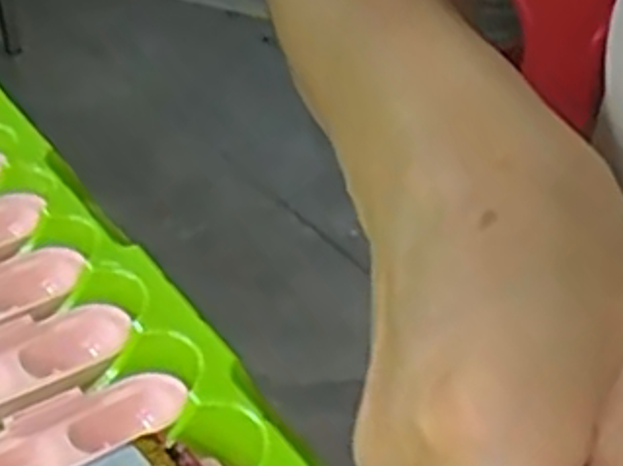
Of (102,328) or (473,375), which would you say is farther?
(102,328)

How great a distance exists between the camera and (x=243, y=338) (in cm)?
141.1

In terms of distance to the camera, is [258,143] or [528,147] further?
[258,143]

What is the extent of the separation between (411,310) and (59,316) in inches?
5.50

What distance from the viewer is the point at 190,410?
0.27m

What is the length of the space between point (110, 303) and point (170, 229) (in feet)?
3.52

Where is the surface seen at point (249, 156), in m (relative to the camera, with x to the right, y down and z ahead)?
(-0.080, -0.098, 1.446)

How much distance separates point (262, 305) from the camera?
1427 millimetres

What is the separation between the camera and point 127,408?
0.28 meters

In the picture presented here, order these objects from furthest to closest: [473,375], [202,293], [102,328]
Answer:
[202,293] → [102,328] → [473,375]

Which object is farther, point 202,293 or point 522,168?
point 202,293

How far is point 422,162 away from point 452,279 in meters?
0.03

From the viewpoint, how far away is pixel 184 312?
0.29 meters

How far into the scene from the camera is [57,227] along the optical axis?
1.063 feet

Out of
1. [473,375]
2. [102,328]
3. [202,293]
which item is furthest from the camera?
[202,293]

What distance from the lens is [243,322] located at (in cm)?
140.9

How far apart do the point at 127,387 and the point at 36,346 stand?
30mm

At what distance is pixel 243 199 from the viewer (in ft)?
4.71

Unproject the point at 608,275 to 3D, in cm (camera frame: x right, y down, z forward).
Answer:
(5.1, 0.7, 19.0)

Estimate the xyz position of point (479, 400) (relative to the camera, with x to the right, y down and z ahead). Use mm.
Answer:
(26, 26, 171)

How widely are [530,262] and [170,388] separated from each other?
13.0cm

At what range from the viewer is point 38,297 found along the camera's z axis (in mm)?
316

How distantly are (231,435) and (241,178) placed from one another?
1177 millimetres
